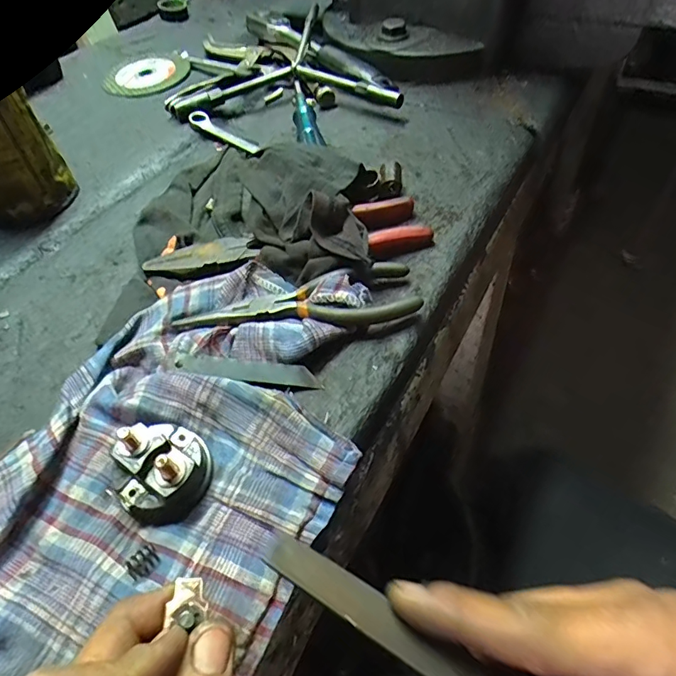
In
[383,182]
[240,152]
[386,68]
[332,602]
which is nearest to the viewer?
[332,602]

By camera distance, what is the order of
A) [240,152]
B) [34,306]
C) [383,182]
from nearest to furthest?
1. [34,306]
2. [383,182]
3. [240,152]

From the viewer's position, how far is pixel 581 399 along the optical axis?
1462mm

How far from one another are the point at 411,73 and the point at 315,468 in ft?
1.426

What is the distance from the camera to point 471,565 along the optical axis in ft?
2.296

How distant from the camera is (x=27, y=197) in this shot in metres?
0.371

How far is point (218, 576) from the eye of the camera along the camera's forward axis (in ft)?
0.706

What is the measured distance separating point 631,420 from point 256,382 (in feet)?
4.752

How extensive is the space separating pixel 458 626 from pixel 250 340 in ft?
0.592

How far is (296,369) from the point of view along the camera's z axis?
0.918 ft

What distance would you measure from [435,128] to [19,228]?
1.214 feet

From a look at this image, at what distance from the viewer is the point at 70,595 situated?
210 mm

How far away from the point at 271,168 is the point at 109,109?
28.2 centimetres

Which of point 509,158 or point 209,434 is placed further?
point 509,158

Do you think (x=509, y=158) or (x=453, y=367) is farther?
(x=453, y=367)

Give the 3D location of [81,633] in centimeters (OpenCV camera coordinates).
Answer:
(-10.8, 12.4, 20.0)

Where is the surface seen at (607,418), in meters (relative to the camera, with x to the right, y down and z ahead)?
(0.805, 0.239, 1.417)

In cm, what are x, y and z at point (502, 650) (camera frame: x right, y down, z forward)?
(5.5, 10.4, 15.8)

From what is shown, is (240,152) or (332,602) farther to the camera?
(240,152)

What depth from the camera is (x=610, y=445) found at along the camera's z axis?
138.4 centimetres

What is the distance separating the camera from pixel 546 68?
18.96 inches

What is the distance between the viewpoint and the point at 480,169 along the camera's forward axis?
1.316 feet

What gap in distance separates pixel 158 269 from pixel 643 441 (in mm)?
1505
